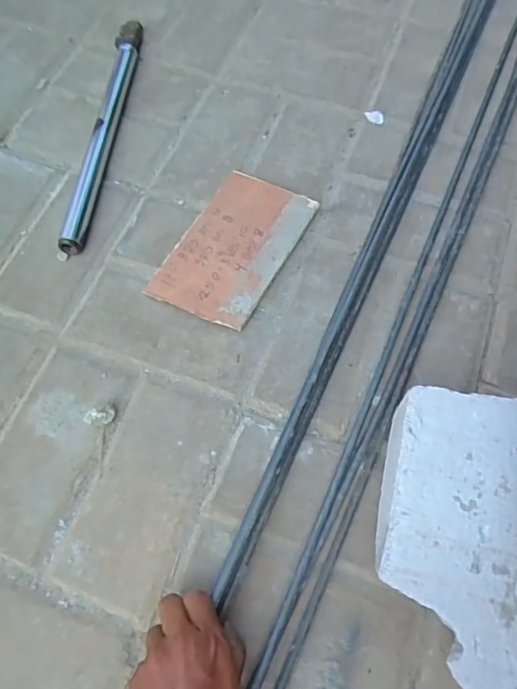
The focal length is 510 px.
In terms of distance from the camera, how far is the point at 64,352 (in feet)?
1.807

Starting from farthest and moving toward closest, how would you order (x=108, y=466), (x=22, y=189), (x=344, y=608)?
(x=22, y=189) → (x=108, y=466) → (x=344, y=608)

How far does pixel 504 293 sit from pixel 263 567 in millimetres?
381

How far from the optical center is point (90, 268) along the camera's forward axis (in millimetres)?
593

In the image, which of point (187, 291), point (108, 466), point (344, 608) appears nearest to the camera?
point (344, 608)

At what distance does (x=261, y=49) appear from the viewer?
772mm

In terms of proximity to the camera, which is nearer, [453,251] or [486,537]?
[486,537]

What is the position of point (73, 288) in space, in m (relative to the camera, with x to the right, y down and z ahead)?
(-0.211, -0.064, 0.584)

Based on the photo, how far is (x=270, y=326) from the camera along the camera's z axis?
0.549 metres

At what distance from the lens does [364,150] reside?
664mm

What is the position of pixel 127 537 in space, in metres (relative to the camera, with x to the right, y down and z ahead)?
(-0.119, 0.175, 0.465)

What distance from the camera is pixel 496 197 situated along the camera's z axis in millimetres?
620

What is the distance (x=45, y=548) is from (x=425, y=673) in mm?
340

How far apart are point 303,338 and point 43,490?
29.5 cm

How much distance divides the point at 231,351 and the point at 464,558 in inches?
11.15

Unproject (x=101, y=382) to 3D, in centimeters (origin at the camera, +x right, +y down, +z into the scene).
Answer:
(-16.3, 3.9, 53.0)

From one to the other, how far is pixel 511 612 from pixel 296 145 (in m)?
0.558

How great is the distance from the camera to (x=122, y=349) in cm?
54.7

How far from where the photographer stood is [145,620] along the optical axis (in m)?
0.435

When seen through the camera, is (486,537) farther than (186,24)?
No

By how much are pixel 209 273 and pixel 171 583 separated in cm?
31.3

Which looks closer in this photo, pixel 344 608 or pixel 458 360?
pixel 344 608

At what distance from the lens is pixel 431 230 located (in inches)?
23.83
